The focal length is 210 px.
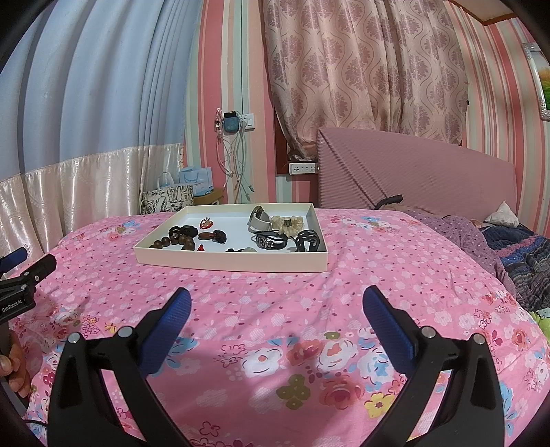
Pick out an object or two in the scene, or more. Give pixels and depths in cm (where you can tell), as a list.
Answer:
- shallow cream cardboard tray [233, 263]: 30.7 cm
- brown wooden bead bracelet [179, 240]
- pink floral quilt [309, 309]: 22.6 cm
- grey-strapped watch [260, 220]: 42.9 cm

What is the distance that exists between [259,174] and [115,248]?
2.987ft

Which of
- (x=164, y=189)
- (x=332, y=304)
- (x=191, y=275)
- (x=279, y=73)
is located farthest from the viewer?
(x=279, y=73)

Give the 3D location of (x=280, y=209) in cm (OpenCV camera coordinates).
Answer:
(1.2, -3.8, 51.5)

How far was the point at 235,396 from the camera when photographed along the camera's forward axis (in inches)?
4.92

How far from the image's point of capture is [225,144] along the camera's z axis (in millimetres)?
1122

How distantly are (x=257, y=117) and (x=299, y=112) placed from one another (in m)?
0.229

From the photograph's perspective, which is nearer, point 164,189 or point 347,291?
point 347,291

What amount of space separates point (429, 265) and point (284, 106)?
0.991m

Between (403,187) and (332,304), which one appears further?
(403,187)

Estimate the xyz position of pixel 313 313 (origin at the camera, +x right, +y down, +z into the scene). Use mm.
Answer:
(42, 98, 220)

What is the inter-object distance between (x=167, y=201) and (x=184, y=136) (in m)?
0.535

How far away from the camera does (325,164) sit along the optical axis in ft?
3.356

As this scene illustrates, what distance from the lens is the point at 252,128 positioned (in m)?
1.083

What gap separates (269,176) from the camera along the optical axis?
1.175m

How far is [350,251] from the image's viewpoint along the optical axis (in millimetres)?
334

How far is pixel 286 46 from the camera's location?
2.773ft

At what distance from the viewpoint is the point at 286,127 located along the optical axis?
40.38 inches
